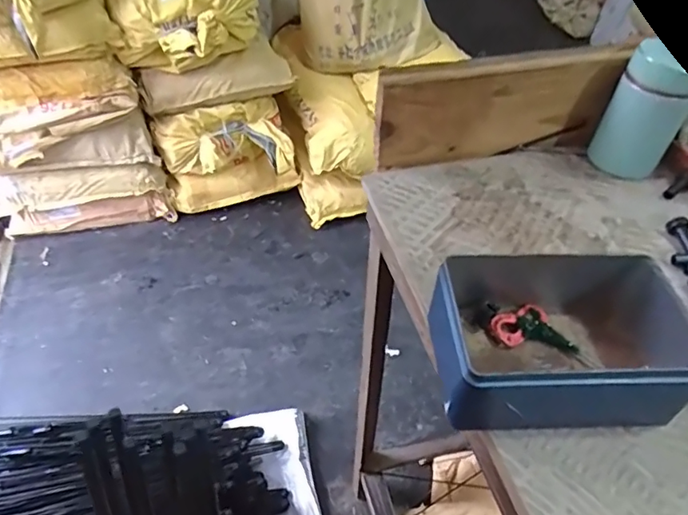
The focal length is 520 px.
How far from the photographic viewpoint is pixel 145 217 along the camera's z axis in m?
1.72

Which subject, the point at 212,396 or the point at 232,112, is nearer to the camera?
the point at 212,396

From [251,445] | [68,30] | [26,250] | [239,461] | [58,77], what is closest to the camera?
[239,461]

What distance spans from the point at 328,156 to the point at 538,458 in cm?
132.6

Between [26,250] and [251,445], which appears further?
[26,250]

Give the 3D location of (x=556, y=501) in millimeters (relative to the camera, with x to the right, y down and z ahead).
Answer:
(120, 138, 293)

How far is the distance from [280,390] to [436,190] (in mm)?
897

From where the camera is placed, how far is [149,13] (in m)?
1.32

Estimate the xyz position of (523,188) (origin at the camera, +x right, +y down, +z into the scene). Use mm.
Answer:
(173, -67, 500)

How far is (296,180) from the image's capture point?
1747mm

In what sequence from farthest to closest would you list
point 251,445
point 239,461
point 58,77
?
point 58,77 → point 251,445 → point 239,461

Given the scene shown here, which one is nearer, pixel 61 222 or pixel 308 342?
pixel 308 342

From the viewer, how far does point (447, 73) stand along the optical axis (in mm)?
446

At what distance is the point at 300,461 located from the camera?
1.09 meters

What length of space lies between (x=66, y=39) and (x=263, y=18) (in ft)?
2.61

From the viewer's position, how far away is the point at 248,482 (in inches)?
38.29

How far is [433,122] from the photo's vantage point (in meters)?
0.49

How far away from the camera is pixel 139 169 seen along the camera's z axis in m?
1.57

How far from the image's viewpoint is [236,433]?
1.11 m

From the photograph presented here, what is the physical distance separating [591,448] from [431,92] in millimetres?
307

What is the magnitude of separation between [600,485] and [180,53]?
1344mm

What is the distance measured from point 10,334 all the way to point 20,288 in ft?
0.63

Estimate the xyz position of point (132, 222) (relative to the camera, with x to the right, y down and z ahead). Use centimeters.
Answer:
(-70.3, -11.7, 172.3)
